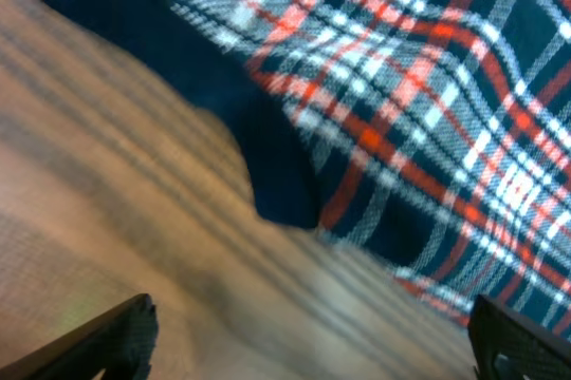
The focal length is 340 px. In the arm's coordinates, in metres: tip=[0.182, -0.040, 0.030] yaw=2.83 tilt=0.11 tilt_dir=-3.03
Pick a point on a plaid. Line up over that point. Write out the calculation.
Plaid: at (468, 106)
Going straight down, the gripper lands at: (302, 229)
Gap right in the image ≈ 0.060 m
Gap up in the image ≈ 0.049 m
Image right, in the arm's axes = (cos(yaw), sin(yaw)) = (cos(2.83), sin(2.83)) = (-0.952, 0.307)
Image up, in the arm's axes = (-sin(yaw), cos(yaw)) = (-0.307, -0.952)
Move = gap right × image right + gap up × image up = 0.060 × (-0.952, 0.307) + 0.049 × (-0.307, -0.952) = (-0.072, -0.028) m
Target = tip + move = (0.182, -0.040) + (-0.072, -0.028) = (0.110, -0.068) m
Distance to move = √((-0.072)² + (-0.028)²) = 0.077 m
Already lined up (within 0.02 m)? 0.077 ≥ 0.02, so no
